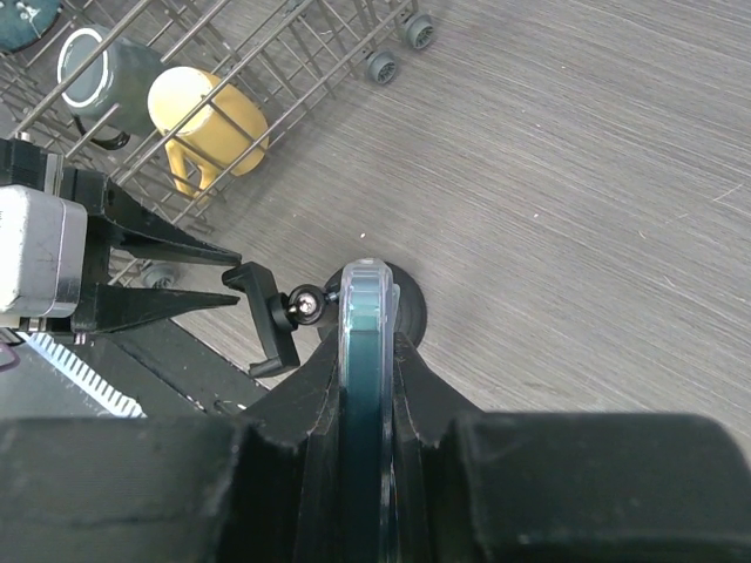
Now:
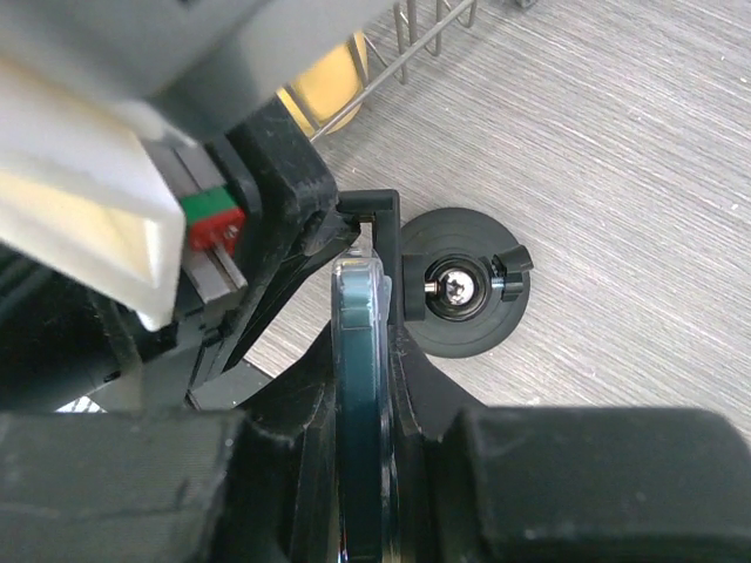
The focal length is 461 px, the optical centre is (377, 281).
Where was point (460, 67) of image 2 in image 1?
[342, 125]
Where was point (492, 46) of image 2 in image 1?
[365, 110]
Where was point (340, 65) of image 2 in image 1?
[223, 128]
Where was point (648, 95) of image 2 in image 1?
[472, 138]
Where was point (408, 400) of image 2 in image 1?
on the gripper
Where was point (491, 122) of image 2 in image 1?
[363, 162]
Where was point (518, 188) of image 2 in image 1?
[381, 207]
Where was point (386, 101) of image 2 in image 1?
[293, 151]
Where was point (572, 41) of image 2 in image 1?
[419, 104]
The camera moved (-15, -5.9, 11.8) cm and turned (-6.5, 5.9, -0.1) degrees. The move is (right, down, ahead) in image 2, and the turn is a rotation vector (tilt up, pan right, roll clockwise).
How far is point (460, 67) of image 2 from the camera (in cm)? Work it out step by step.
Same point in image 1: (342, 125)
Lens distortion: small
Corrected for the turn = (342, 125) rotated by (6.5, -5.9, 0.1) degrees = (291, 61)
Shift in x = 291 - 460 = -169 px
Pixels from centre = 291 - 377 = -86 px
Depth = (focal length * move right - pixels from centre * move ahead) / shift = (461 * (-15) - (-86) * 11.8) / (-169) = (-6915 - (-1014.8)) / (-169) = -5900.2 / (-169) = 34.9 cm
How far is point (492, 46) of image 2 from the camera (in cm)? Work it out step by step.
Same point in image 1: (365, 110)
Lens distortion: small
Corrected for the turn = (365, 110) rotated by (6.5, -5.9, 0.1) degrees = (316, 46)
Shift in x = 316 - 492 = -176 px
Pixels from centre = 316 - 377 = -61 px
Depth = (focal length * move right - pixels from centre * move ahead) / shift = (461 * (-15) - (-61) * 11.8) / (-176) = (-6915 - (-719.8)) / (-176) = -6195.2 / (-176) = 35.2 cm
